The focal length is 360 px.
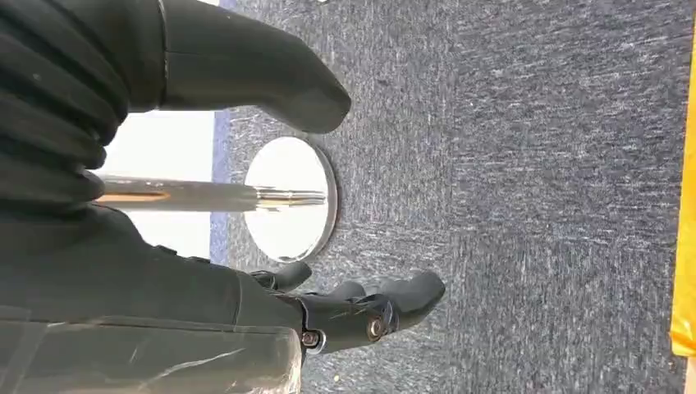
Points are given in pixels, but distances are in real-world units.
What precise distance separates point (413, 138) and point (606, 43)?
0.986 feet

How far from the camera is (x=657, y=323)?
42.5cm

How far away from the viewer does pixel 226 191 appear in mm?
690

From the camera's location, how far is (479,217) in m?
0.56

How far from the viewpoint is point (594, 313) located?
1.525ft

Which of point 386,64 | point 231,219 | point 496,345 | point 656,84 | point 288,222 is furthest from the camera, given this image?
point 231,219

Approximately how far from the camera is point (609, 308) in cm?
45.4

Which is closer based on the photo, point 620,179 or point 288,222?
point 620,179

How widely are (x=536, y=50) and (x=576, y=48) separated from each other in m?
0.05

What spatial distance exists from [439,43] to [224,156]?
0.70 metres

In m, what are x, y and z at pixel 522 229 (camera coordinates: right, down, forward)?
(0.257, 0.044, 0.523)

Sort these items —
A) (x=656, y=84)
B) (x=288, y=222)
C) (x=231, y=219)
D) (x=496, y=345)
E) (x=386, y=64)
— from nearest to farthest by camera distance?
(x=656, y=84)
(x=496, y=345)
(x=386, y=64)
(x=288, y=222)
(x=231, y=219)

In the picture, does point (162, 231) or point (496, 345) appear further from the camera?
point (162, 231)

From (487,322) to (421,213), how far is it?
0.679 ft

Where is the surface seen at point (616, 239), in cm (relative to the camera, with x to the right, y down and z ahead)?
(34.3, 5.1, 45.0)

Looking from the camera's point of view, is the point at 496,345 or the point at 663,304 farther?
the point at 496,345

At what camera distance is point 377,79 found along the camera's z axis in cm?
69.4

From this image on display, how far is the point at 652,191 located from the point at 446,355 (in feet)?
1.25

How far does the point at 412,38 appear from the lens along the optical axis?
0.64 meters

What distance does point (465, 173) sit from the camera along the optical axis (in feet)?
1.90

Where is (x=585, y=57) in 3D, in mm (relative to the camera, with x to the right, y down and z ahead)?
(315, -190, 467)

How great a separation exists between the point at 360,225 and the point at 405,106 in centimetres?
24.7

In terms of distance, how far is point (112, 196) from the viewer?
558 millimetres
